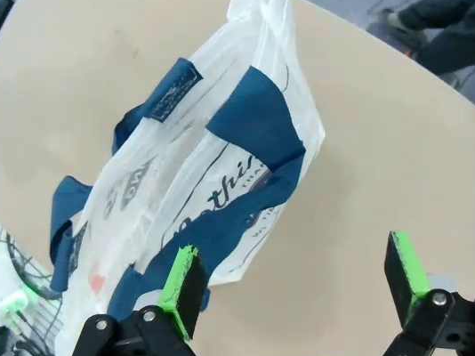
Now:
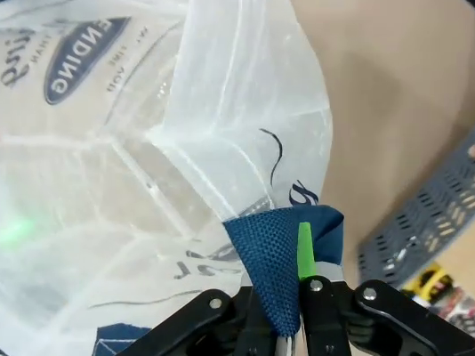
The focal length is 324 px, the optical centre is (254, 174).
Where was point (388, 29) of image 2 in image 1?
[360, 107]
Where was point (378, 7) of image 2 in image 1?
[351, 89]
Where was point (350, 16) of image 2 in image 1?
[328, 98]
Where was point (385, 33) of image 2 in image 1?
[358, 110]
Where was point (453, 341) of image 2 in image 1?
on the gripper
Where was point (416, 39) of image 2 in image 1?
[384, 113]
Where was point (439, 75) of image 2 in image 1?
[405, 140]
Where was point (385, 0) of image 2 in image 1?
[356, 82]
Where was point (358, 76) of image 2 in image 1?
[338, 148]
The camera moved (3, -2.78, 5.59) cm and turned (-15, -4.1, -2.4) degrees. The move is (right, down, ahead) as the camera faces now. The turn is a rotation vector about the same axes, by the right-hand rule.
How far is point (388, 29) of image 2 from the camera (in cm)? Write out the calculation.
In image 1: (360, 107)
Lens distortion: too large to triangulate
Depth by eye ≈ 31.7 cm
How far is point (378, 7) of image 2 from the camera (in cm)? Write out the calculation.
In image 1: (351, 89)
Lens distortion: too large to triangulate
Depth by eye ≈ 31.3 cm
